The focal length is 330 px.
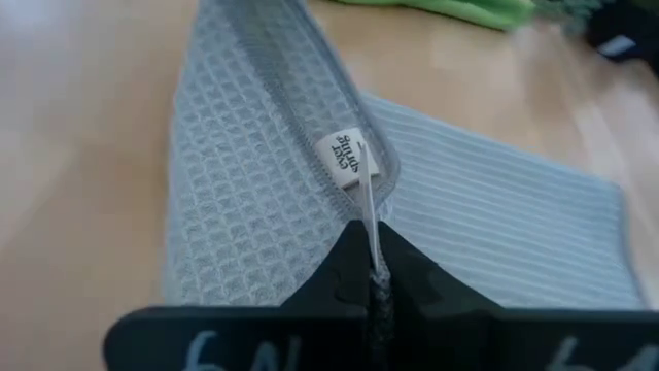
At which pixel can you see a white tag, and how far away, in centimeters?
[343,158], 15.1 centimeters

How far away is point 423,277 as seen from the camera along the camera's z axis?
6.9 centimetres

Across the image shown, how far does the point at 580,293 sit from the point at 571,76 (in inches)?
10.44

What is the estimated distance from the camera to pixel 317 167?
0.498ft

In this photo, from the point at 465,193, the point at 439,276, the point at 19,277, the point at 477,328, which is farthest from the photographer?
the point at 465,193

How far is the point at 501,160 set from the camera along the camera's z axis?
0.227 meters

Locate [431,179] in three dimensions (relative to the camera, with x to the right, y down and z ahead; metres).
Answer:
(0.062, -0.004, 0.202)

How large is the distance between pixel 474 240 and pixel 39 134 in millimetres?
218

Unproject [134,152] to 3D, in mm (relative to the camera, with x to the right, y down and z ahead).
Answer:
(-89, -16, 153)

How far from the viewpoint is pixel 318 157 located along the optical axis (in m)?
0.153

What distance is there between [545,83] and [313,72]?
0.889 ft

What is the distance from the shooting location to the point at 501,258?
189mm

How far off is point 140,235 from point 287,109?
0.280ft

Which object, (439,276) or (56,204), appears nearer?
(439,276)

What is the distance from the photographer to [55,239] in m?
0.125

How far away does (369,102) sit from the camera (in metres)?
0.217

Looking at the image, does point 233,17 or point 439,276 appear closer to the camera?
point 439,276

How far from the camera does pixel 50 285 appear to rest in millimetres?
117
